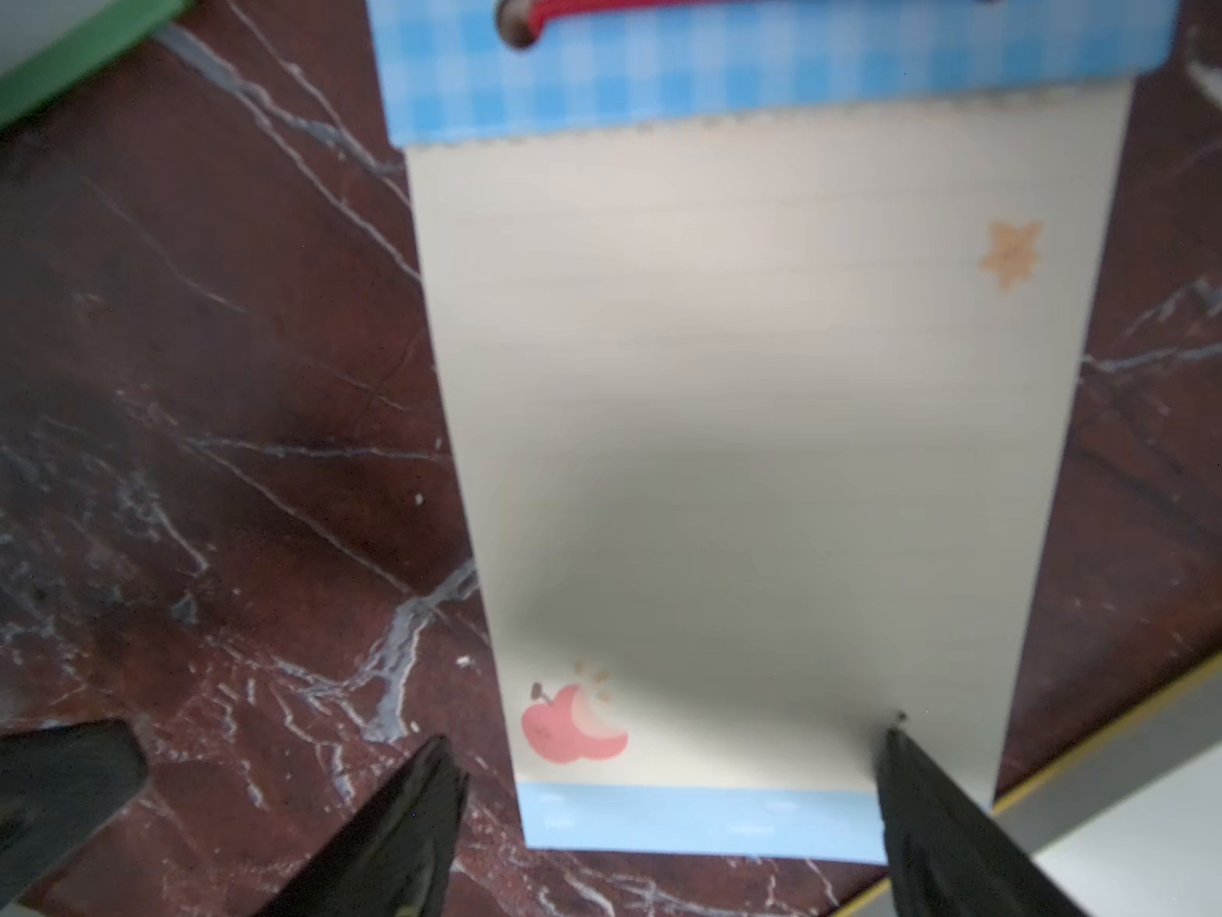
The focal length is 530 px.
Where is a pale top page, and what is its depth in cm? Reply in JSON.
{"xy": [761, 320], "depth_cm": 8.2}
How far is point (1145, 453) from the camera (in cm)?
9.0
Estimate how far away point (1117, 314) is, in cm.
8.4
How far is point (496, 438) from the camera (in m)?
0.096
